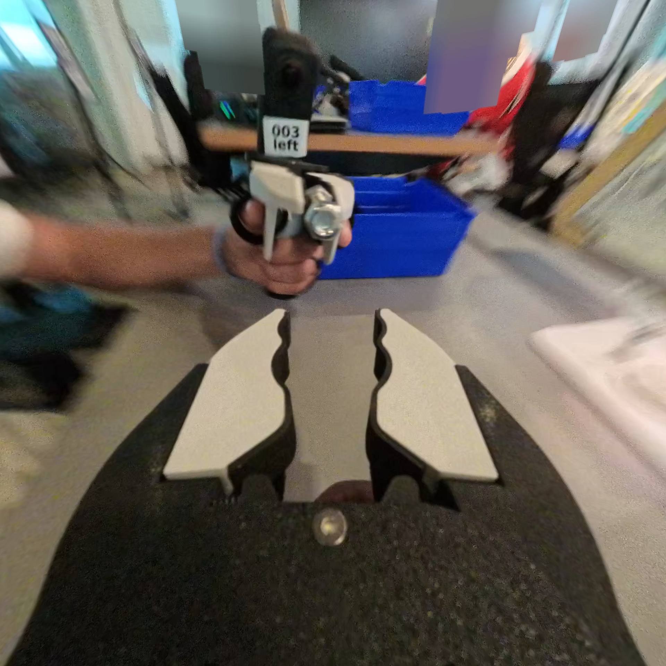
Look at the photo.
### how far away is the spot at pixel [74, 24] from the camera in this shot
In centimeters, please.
308.6 cm

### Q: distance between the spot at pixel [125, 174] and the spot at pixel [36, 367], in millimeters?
4528 mm

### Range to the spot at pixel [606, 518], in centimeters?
20.6 cm

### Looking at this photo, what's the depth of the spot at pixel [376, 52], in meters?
2.969 m

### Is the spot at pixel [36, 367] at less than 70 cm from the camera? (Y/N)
Y

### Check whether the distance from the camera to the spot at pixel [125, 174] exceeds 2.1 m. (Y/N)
Y

